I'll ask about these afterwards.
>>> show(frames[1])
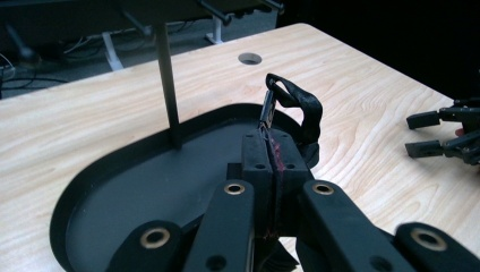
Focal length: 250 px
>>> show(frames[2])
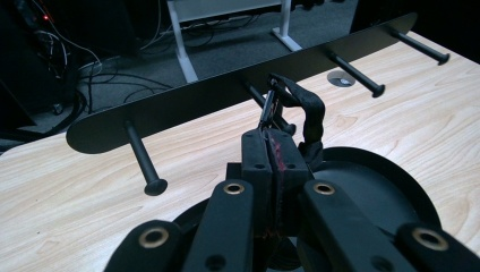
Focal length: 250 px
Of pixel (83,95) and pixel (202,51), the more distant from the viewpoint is pixel (202,51).
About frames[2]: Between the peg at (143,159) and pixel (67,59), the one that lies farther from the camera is pixel (67,59).
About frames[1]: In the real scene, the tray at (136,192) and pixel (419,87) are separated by 539mm, point to point.
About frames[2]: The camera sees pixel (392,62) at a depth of 462mm.
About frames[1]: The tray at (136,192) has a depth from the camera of 279mm.
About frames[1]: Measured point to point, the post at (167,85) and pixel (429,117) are 379mm apart.
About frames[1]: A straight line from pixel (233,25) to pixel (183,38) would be 472mm long.
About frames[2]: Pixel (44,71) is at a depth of 1156mm.
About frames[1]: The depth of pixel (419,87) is 481mm.
